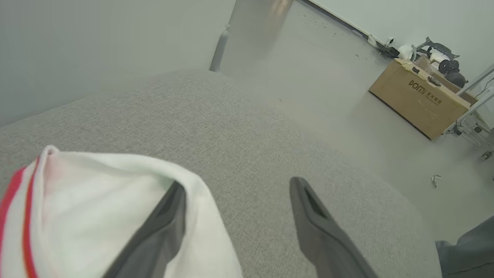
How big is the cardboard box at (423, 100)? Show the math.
Real span: about 52.2 cm
Endpoints: (385, 70), (452, 123)
Apparent span = sqrt((452 - 385)^2 + (123 - 70)^2) = 85 px
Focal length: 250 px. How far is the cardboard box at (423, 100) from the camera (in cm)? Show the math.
Distance = focal length * real span / apparent span = 250 * 52.2 / 85 = 153.5 cm
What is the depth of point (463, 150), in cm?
176.1
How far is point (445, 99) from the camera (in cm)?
146.5
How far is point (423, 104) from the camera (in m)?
1.541
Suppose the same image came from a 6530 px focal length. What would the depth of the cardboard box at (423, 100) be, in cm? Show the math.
Distance = focal length * real span / apparent span = 6530 * 52.2 / 85 = 4010.2 cm
